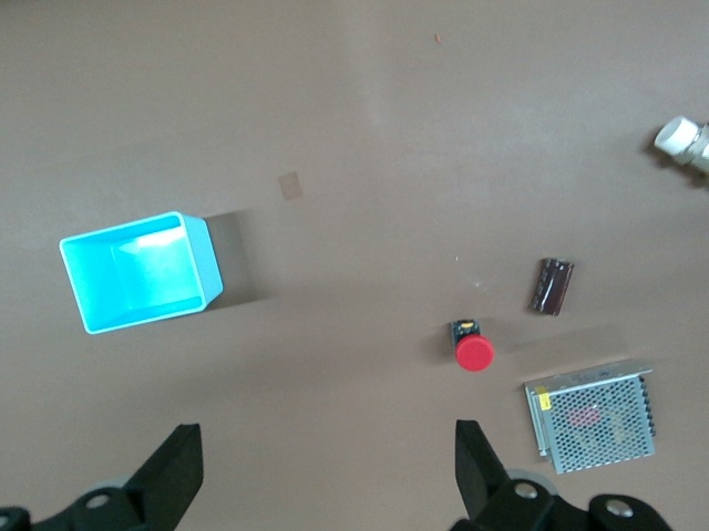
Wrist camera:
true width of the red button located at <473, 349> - 3.8 cm
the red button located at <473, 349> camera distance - 43.6 cm
